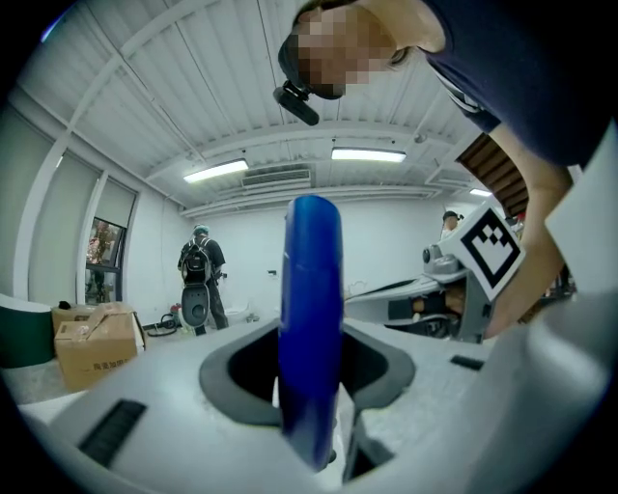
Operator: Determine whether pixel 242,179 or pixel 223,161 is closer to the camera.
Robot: pixel 223,161
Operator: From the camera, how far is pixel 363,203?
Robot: 3.00 meters
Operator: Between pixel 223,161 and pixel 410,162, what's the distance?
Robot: 3.31 meters
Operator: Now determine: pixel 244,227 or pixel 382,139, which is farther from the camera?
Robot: pixel 244,227
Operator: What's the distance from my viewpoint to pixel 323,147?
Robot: 1.99 meters
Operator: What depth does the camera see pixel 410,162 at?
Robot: 2.16 meters
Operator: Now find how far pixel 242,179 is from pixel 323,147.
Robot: 1.47 meters
